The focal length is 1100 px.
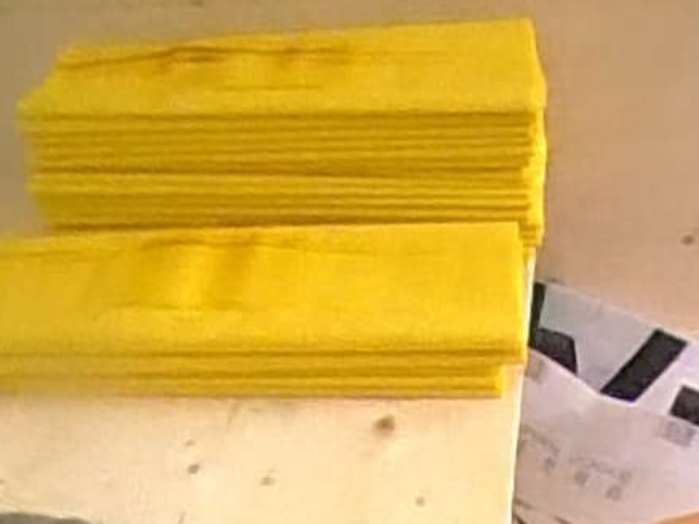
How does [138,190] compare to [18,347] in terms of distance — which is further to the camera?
[138,190]

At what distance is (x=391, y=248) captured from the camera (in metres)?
0.73

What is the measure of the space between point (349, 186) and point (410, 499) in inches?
11.14

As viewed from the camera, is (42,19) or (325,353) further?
(42,19)

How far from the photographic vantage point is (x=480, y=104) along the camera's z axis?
0.75 meters

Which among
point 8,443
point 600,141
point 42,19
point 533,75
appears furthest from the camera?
point 42,19

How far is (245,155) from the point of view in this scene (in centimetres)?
80.7

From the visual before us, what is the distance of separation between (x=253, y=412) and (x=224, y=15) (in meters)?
0.44

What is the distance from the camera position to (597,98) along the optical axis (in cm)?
91.3

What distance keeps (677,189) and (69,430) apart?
0.54 meters

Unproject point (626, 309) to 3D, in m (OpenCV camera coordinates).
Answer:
(0.243, 0.042, 0.965)

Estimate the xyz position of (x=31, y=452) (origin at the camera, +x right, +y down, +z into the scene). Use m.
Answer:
(-0.185, 0.111, 0.638)

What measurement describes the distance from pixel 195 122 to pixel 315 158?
0.09m

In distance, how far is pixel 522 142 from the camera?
30.31 inches

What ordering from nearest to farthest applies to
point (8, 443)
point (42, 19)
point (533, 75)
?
point (8, 443)
point (533, 75)
point (42, 19)

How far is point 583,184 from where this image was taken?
934 millimetres

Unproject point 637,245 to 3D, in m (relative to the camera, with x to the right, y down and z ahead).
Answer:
(0.248, -0.014, 0.946)

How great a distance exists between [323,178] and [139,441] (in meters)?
0.25

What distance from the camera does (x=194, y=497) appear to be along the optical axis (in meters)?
0.59

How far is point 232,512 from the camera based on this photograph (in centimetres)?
57.8

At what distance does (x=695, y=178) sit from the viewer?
0.92 metres

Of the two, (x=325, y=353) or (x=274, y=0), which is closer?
(x=325, y=353)

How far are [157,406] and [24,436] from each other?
0.260 feet
